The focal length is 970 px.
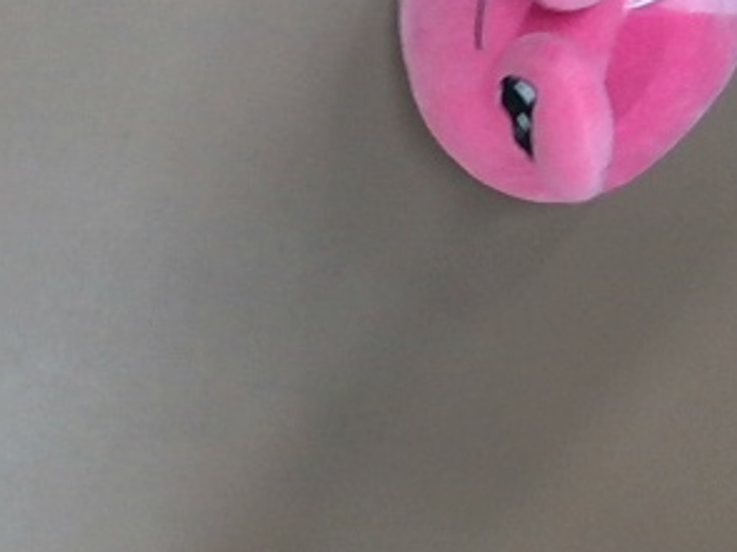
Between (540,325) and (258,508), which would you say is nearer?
(540,325)

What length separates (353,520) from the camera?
26.25 inches

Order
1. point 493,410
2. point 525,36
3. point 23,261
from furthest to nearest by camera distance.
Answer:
point 493,410 > point 23,261 > point 525,36

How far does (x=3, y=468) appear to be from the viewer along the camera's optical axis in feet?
2.136

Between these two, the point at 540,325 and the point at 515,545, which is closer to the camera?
the point at 540,325

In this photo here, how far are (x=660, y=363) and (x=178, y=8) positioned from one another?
0.355 metres

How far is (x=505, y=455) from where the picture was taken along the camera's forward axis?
0.639 m

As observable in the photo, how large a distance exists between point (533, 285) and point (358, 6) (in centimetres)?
19.4

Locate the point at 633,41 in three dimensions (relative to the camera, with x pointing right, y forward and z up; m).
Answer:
(0.100, 0.375, 0.089)

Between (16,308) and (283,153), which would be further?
(16,308)

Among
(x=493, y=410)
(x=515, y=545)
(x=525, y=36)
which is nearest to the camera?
(x=525, y=36)

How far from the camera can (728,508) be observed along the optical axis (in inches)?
25.84

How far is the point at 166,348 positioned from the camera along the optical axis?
23.86 inches

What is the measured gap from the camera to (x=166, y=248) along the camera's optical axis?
575 millimetres

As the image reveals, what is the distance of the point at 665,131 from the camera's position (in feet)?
1.362

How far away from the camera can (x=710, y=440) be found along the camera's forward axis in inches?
24.85

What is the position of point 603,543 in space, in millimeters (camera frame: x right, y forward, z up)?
(161, 672, -185)

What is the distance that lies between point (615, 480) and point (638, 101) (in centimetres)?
33.0

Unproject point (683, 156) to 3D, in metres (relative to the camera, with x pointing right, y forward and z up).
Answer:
(0.173, 0.545, 0.066)

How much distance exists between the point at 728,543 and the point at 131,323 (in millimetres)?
429

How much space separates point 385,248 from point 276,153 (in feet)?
0.282

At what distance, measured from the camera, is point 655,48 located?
382mm

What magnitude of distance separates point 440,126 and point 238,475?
30.7cm
